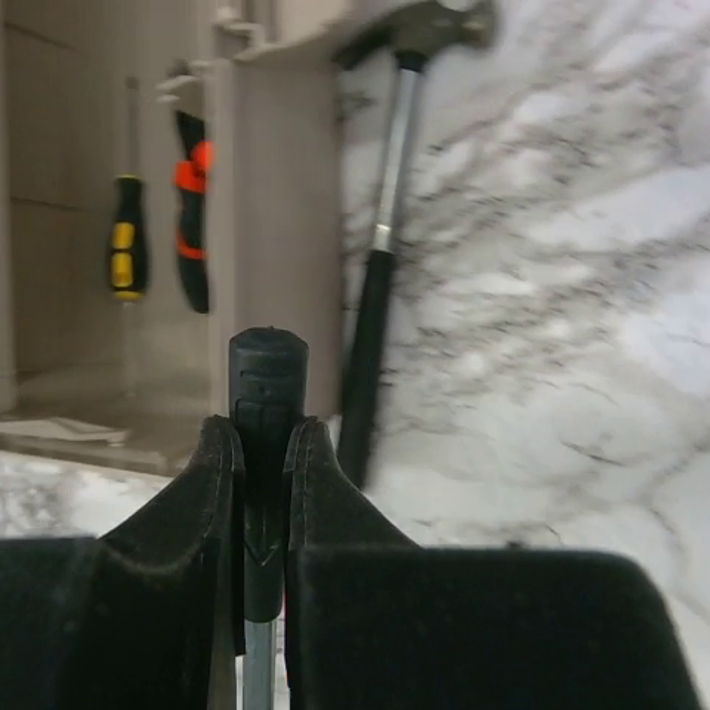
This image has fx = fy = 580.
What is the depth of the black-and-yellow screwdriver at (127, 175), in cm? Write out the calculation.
Physical size ≈ 16.1 cm
Endpoints: (127, 77), (127, 301)
Size in pixels = 301 - 77 = 224 px
Distance = focal length × physical size / size in pixels = 580 × 16.1 / 224 = 41.7 cm
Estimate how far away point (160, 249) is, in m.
0.40
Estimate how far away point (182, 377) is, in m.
0.39
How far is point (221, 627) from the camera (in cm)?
8.2
